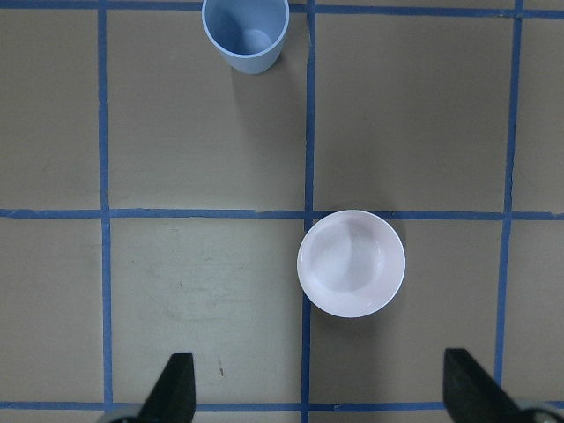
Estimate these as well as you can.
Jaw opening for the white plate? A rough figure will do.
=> around 12 centimeters
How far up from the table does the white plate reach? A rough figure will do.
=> around 4 centimeters
